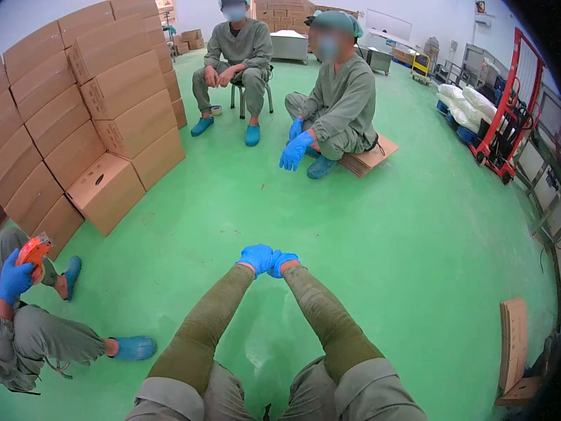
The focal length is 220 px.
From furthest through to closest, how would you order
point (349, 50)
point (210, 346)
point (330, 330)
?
point (349, 50) > point (330, 330) > point (210, 346)

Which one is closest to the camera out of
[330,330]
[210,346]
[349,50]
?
[210,346]

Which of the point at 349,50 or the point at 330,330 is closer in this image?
the point at 330,330

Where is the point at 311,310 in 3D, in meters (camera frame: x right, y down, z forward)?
(0.065, 0.190, 0.382)

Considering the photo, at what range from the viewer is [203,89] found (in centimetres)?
129.3

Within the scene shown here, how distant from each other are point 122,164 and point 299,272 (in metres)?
1.02

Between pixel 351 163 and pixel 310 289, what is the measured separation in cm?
98.4

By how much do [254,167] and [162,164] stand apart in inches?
22.08

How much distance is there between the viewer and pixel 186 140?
1447 mm

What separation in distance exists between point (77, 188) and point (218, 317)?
1.12 m

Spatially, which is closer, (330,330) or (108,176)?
(330,330)

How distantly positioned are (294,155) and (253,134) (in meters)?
0.63

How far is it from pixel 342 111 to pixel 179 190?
0.94m

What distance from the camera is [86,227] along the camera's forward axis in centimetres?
88.4

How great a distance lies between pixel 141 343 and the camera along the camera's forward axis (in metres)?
0.58

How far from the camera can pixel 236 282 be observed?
42.8 centimetres

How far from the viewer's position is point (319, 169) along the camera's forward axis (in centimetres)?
120.8

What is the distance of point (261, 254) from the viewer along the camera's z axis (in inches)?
22.90

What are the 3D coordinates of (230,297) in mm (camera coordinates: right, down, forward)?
(-93, 167, 382)

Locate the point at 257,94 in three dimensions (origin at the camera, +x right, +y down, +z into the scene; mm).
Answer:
(-119, -722, 1197)

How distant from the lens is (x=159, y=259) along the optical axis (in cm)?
85.4

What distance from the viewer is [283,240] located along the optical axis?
999mm

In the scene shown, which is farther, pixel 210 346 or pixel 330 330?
pixel 330 330
